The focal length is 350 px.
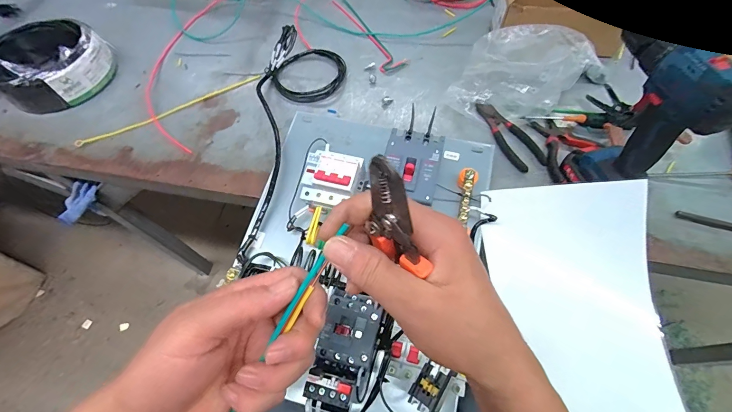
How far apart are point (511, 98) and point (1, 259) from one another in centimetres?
140.8

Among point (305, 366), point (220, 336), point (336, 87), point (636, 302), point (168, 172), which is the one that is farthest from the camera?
point (336, 87)

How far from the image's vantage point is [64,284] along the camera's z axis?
1.14 metres

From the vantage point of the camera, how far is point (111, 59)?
67.2cm

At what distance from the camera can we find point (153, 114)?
622 millimetres

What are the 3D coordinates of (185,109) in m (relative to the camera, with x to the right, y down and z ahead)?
(-0.327, -0.175, 0.627)

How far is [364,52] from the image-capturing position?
687 millimetres

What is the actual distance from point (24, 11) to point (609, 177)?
1.22 meters

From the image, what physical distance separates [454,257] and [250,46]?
674 millimetres

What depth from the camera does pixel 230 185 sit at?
0.55m

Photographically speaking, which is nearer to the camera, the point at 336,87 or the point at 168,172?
the point at 168,172

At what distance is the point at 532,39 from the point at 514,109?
4.15 inches

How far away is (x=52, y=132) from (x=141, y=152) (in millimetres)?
190

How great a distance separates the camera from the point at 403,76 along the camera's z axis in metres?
0.65

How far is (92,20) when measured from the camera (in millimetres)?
786

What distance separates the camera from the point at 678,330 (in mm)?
989

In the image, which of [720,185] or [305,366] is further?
[720,185]

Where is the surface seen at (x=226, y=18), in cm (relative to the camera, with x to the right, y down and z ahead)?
(-29.9, -40.3, 74.3)

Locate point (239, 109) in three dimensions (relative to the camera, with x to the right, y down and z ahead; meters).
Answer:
(-0.229, -0.174, 0.624)

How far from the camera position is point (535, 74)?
55.6 centimetres

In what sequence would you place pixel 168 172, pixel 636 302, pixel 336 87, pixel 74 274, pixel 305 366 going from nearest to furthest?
pixel 305 366, pixel 636 302, pixel 168 172, pixel 336 87, pixel 74 274

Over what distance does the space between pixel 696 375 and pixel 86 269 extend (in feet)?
6.03

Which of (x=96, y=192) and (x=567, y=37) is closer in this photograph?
(x=567, y=37)
